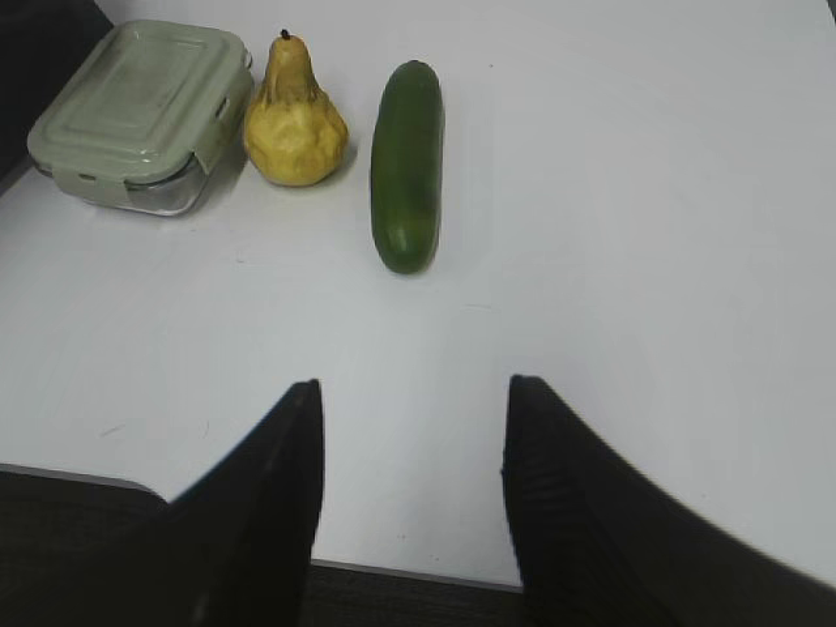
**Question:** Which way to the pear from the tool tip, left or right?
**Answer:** left

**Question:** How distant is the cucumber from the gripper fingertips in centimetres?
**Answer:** 28.9 cm

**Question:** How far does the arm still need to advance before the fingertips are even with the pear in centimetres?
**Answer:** 30.6 cm

